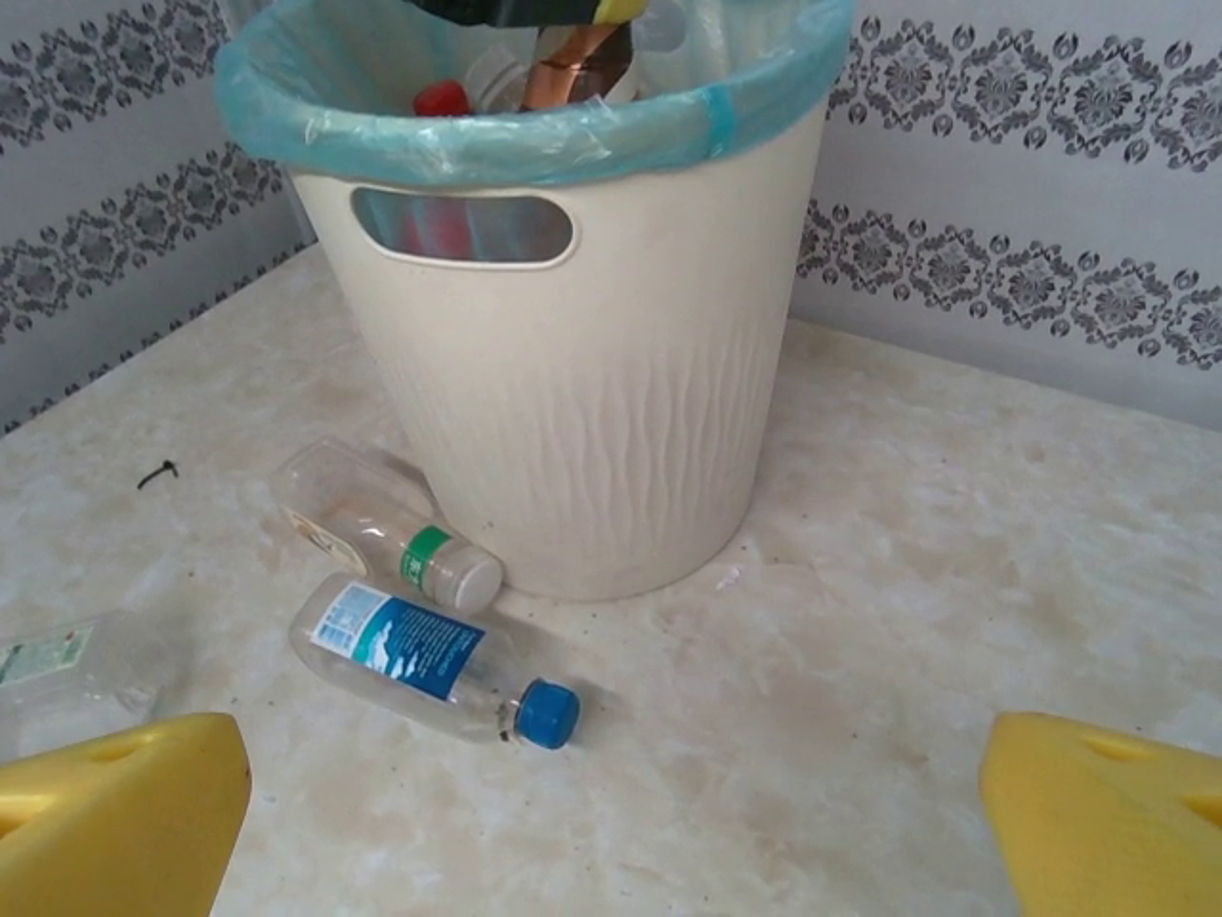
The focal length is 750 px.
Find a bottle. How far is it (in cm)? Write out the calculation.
Position in the image: (447, 673)
Edge pixels: (297, 615), (575, 722)
Apparent span = sqrt((575 - 297)^2 + (722 - 615)^2) = 298 px
True span: about 16.3 cm
Distance = focal length * true span / apparent span = 750 * 16.3 / 298 = 41.0 cm
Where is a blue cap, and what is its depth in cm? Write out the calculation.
Position in the image: (548, 711)
Edge pixels: (538, 743), (557, 685)
Apparent span = sqrt((557 - 538)^2 + (743 - 685)^2) = 61 px
True span: about 2.9 cm
Distance = focal length * true span / apparent span = 750 * 2.9 / 61 = 35.7 cm
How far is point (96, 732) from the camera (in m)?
0.405
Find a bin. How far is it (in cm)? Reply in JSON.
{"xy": [566, 277], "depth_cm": 28.5}
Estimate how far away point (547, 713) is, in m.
0.371
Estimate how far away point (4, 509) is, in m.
0.556
